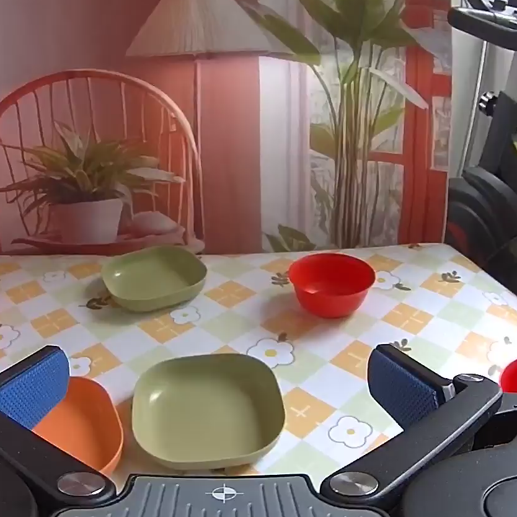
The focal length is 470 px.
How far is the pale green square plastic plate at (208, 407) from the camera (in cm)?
45.5
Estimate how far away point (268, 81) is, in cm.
77.5
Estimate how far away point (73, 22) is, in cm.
67.6
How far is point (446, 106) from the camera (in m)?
0.811
